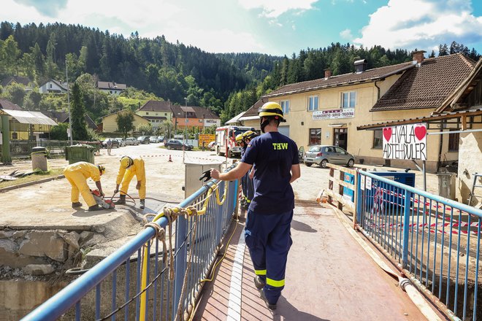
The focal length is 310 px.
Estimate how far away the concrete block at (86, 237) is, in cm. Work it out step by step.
Edge pixels: (79, 241), (93, 232)
Actual span ≈ 31.7 cm
Apparent span = √((93 − 79)² + (241 − 232)²) = 17 px
Depth = focal length × actual span / apparent span = 310 × 31.7 / 17 = 578.1 cm
